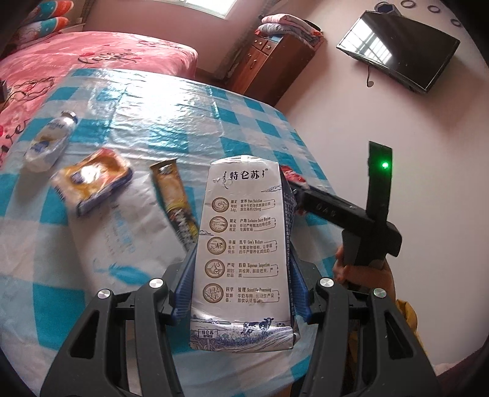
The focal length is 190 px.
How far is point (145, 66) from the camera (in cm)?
52.5
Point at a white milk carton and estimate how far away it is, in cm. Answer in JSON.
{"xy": [241, 307], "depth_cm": 8.4}
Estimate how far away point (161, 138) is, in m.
0.231
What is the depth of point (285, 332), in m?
0.075
